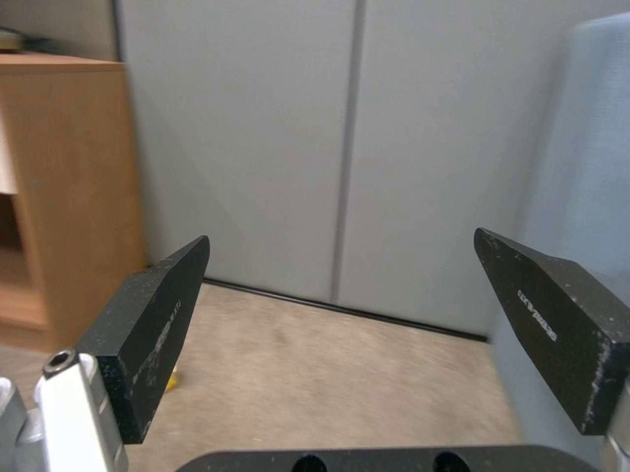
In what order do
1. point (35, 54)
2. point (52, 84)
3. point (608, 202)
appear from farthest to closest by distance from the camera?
point (35, 54) > point (52, 84) > point (608, 202)

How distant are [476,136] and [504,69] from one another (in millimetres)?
110

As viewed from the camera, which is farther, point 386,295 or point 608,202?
point 386,295

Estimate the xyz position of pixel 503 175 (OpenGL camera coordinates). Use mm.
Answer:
(422, 104, -717)

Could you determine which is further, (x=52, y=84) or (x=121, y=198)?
(x=121, y=198)

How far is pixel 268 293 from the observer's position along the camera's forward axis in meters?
0.904

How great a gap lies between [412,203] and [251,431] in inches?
20.28

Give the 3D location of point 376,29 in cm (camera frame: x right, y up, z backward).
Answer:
(12.6, 32.9, -67.3)

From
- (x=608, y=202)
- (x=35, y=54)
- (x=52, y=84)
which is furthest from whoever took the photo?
(x=35, y=54)

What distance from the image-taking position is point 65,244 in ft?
2.137

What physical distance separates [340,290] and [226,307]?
30.7 cm

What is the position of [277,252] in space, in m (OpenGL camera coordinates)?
(-0.107, -0.033, -0.862)

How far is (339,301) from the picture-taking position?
87.8cm

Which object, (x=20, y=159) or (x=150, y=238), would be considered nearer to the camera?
(x=20, y=159)

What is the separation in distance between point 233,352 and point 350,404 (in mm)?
276

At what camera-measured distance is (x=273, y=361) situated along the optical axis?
707mm

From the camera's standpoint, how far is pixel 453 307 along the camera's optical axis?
2.733 ft

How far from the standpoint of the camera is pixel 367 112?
2.373ft

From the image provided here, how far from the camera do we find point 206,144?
0.801 meters

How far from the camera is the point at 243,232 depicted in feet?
2.819

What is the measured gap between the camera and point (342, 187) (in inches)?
30.81

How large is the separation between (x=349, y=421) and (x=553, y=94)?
2.094 feet

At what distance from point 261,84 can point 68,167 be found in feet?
1.384
